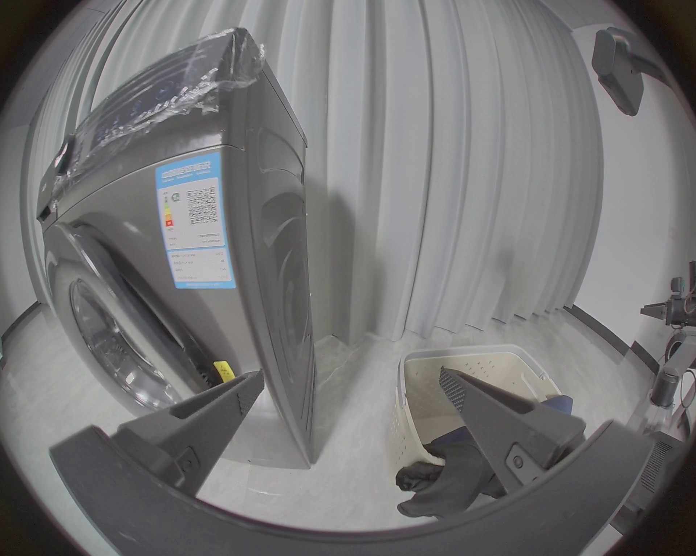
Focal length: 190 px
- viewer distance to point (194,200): 11 centimeters.
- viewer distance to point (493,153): 59 centimeters.
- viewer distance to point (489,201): 67 centimeters.
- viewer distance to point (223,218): 12 centimeters.
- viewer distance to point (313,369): 59 centimeters.
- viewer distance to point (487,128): 56 centimeters.
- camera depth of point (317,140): 56 centimeters.
